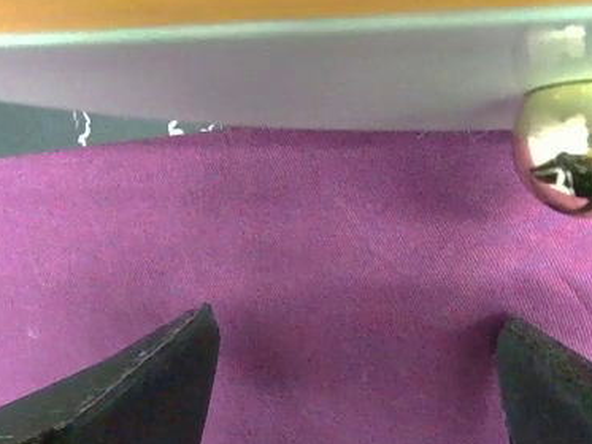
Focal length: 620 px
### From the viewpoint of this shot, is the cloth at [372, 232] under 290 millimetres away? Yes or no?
yes

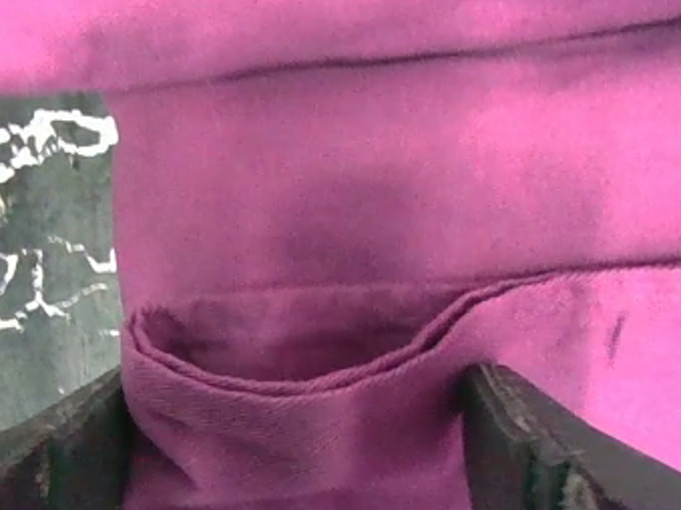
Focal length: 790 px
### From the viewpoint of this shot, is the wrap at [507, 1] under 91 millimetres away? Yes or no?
no

